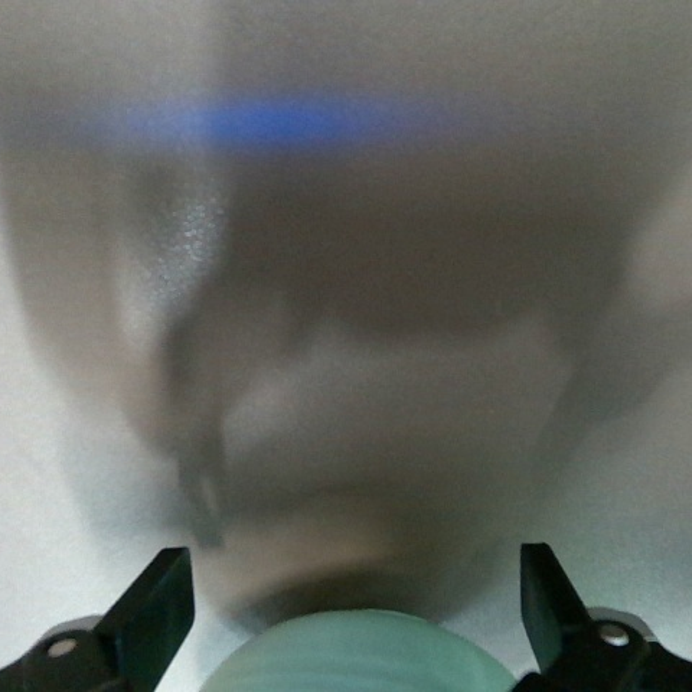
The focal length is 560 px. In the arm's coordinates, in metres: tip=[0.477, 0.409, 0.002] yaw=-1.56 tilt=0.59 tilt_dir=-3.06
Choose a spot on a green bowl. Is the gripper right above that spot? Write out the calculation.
Green bowl: at (351, 662)
Where the gripper would land: (359, 551)
Error right in the image: about -0.003 m
Error up in the image: about -0.004 m
Image right, in the arm's axes = (cos(yaw), sin(yaw)) = (cos(-1.56), sin(-1.56)) = (0.011, -1.000)
Image up, in the arm's axes = (-sin(yaw), cos(yaw)) = (1.000, 0.011)
Move = error right * image right + error up * image up = -0.003 * (0.011, -1.000) + (-0.004) * (1.000, 0.011) = (-0.004, 0.003) m
Goal = tip + move = (0.477, 0.409) + (-0.004, 0.003) = (0.473, 0.412) m
Length of the move = sqrt((-0.004)^2 + 0.003^2) = 0.005 m
Lined up (within 0.02 m)? 0.005 < 0.02, so yes
